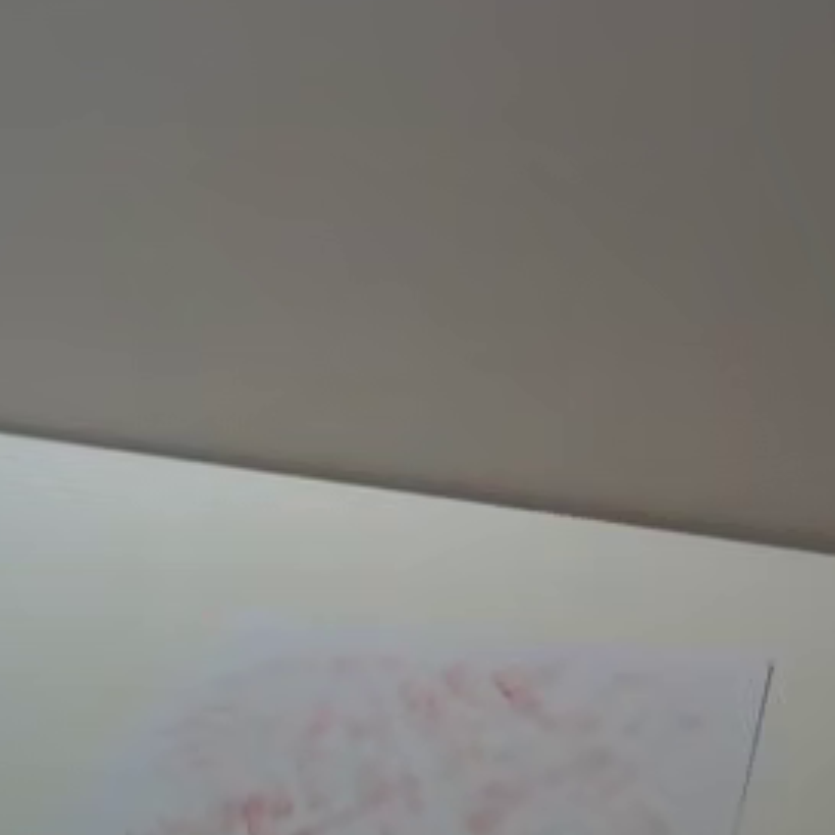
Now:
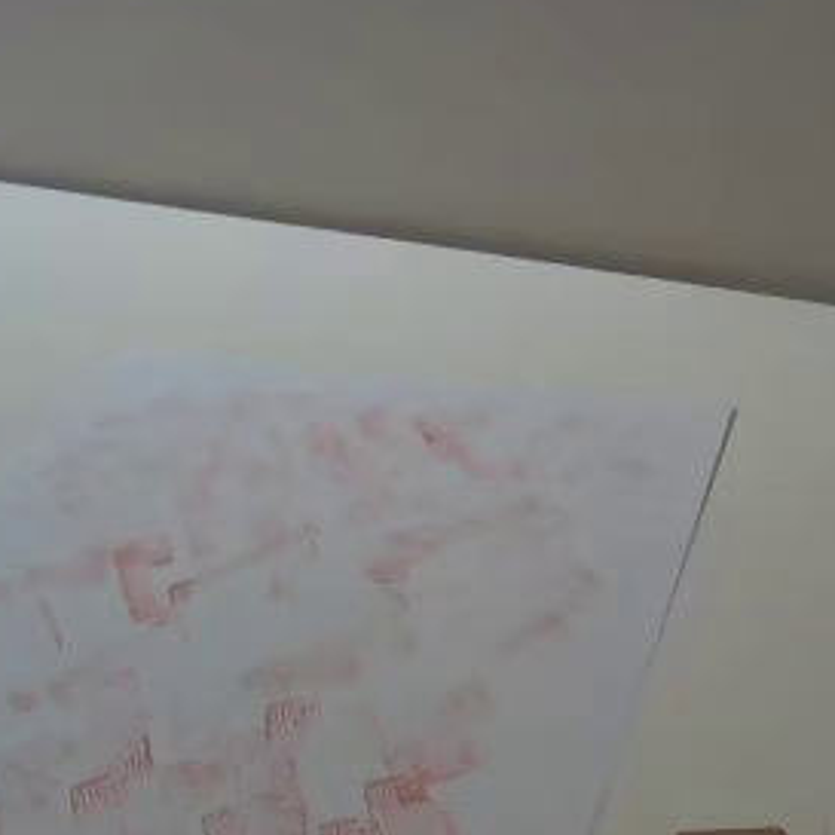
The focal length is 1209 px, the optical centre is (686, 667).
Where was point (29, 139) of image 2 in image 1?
[129, 413]
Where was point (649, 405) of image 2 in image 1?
[698, 658]
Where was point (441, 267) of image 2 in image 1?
[501, 527]
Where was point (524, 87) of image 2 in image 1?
[577, 378]
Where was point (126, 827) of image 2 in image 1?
out of view
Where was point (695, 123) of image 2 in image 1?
[727, 409]
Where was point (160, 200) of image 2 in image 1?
[244, 464]
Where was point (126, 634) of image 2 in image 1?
out of view
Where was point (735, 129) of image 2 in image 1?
[762, 414]
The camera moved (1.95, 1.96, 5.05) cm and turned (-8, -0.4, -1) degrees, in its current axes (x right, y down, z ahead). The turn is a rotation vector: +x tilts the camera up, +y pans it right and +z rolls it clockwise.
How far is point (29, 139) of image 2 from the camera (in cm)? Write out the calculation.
Same point in image 1: (129, 413)
Lens distortion: too large to triangulate
Depth ≈ 53.4 cm
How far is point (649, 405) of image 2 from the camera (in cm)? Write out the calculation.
Same point in image 1: (698, 658)
Lens distortion: small
Without the rotation = (698, 658) rotated by (8, 0.4, 1) degrees = (708, 488)
Shift in y = 488 − 405 = 83 px
Pixels from centre = 488 − 667 = -179 px
Depth = (focal length × move down − pixels from centre × move ahead) ÷ shift = (1209 × 1.96 − (-179) × 5.05) ÷ 83 = (2369.64 − (-903.95)) ÷ 83 = 3273.59 ÷ 83 = 39.4 cm
